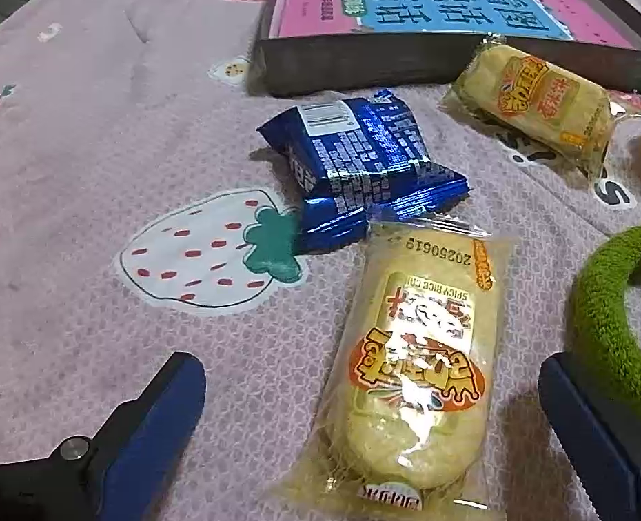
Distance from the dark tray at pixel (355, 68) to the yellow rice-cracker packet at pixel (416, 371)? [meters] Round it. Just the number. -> 0.18
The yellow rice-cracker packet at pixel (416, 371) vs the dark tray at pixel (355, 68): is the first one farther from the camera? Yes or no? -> no
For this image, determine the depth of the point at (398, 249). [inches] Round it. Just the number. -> 5
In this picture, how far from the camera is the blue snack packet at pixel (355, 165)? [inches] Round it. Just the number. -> 6
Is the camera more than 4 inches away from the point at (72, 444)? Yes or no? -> no
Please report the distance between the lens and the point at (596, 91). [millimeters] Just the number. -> 157
